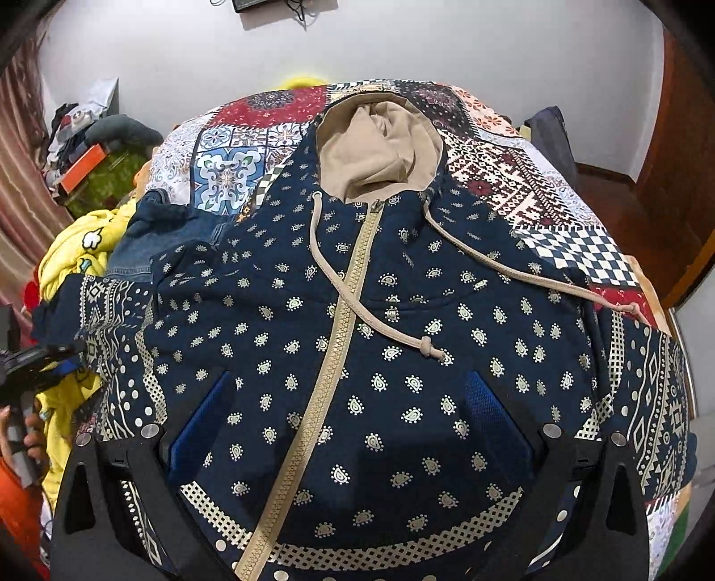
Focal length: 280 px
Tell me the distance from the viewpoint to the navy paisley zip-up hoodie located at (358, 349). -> Approximately 17.1 centimetres.
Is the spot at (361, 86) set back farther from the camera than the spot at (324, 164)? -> Yes
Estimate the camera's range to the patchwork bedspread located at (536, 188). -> Its depth is about 30.2 centimetres.
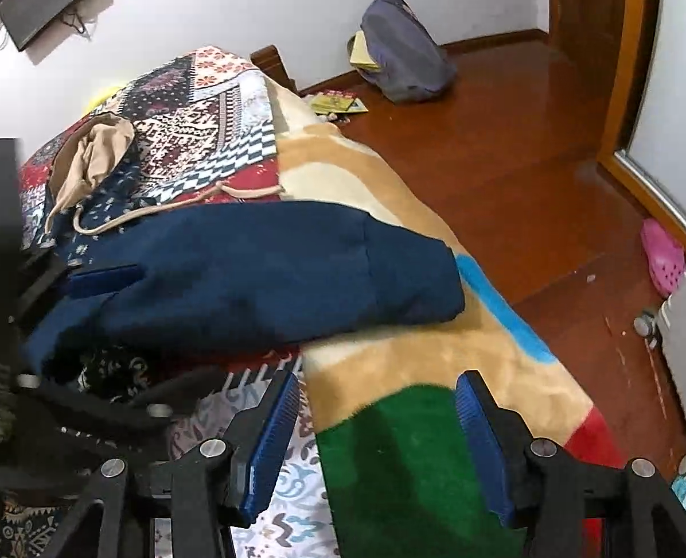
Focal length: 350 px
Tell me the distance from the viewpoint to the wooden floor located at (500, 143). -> Approximately 99.4 centimetres.
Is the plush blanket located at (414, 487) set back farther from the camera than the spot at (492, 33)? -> No
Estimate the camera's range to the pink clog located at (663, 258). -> Its depth is about 58.8 centimetres.
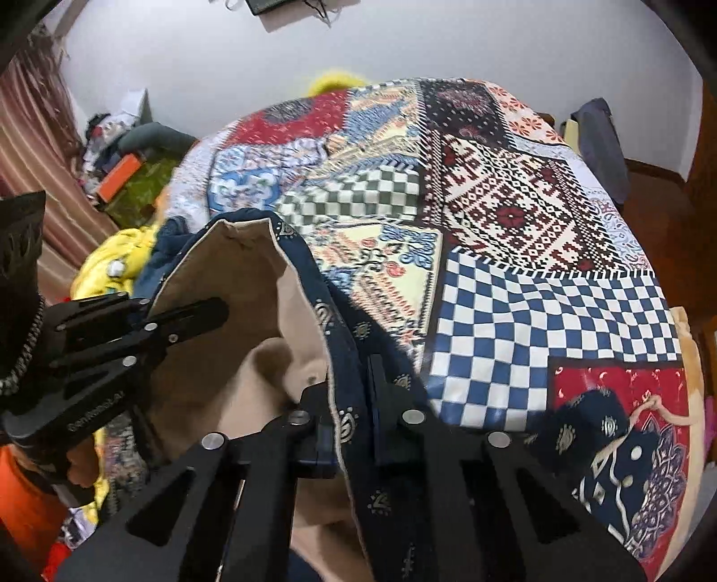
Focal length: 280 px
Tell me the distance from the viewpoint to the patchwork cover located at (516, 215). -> Approximately 26.2 centimetres.
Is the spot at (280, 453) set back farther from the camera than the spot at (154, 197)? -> No
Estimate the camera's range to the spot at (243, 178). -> Its depth is about 40.2 centimetres.
